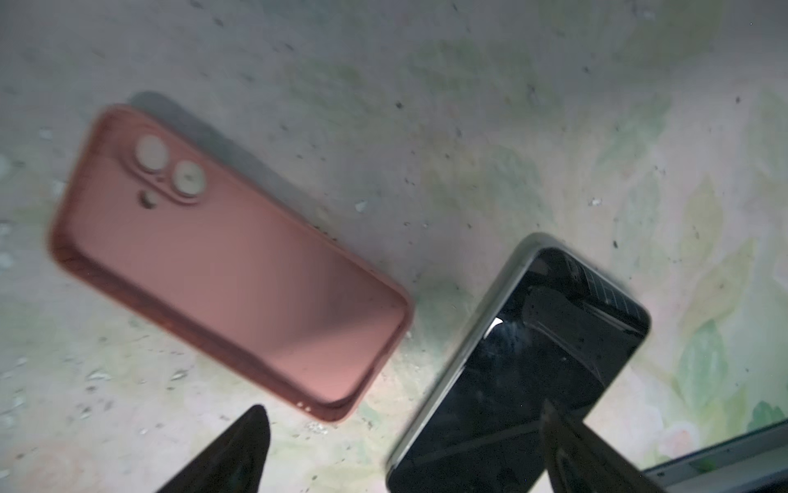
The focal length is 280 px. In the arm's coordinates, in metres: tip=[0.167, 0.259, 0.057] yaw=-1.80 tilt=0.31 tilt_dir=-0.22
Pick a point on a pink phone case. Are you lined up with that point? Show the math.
Pink phone case: pixel (230, 273)
Where the gripper would land: (397, 349)
Error right in the picture ≈ -0.080 m
Error up in the picture ≈ 0.038 m
Picture right, in the arm's axes = (cos(yaw), sin(yaw)) = (cos(-1.80), sin(-1.80)) = (-0.227, -0.974)
Picture up, in the arm's axes = (-sin(yaw), cos(yaw)) = (0.974, -0.227)
Move = error right × picture right + error up × picture up = -0.080 × (-0.227, -0.974) + 0.038 × (0.974, -0.227) = (0.055, 0.069) m
Goal = tip + move = (0.167, 0.259) + (0.055, 0.069) = (0.222, 0.328) m
Length of the move = √(0.055² + 0.069²) = 0.088 m
Lined up (within 0.02 m)? 0.088 ≥ 0.02, so no
